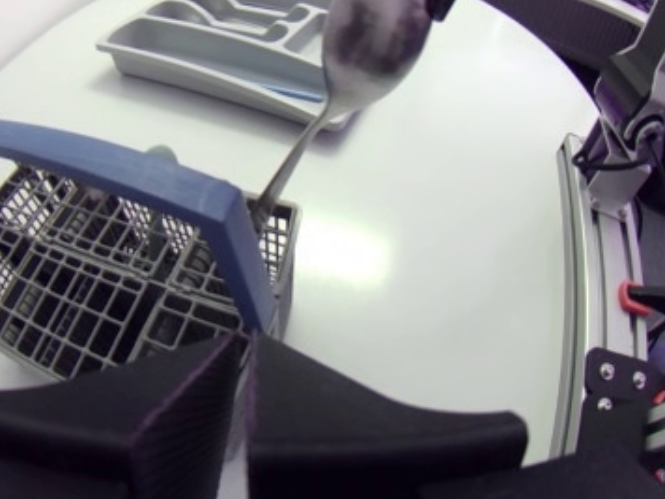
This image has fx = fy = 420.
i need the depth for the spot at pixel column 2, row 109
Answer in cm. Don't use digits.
Forty-six centimetres
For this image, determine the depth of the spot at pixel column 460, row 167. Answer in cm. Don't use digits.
Forty-five centimetres
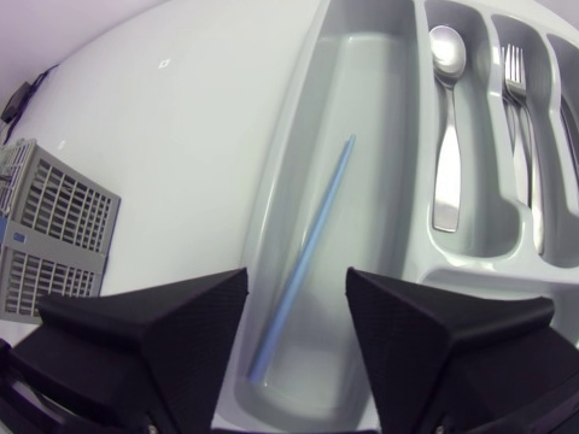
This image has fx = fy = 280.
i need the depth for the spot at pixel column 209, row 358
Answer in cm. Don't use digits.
Eight centimetres
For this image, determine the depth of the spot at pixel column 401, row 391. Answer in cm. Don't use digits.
Seven centimetres
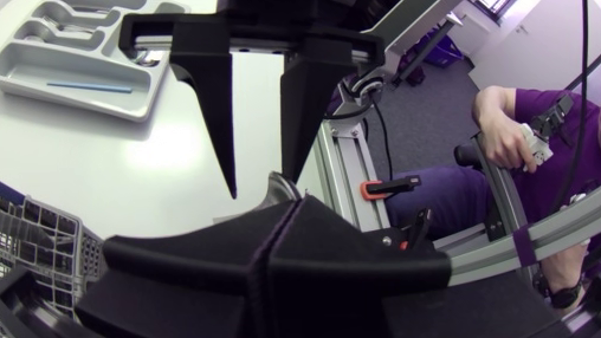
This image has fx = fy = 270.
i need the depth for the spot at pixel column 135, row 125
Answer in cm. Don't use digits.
Thirty-four centimetres
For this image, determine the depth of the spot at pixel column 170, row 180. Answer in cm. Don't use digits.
Thirty-three centimetres
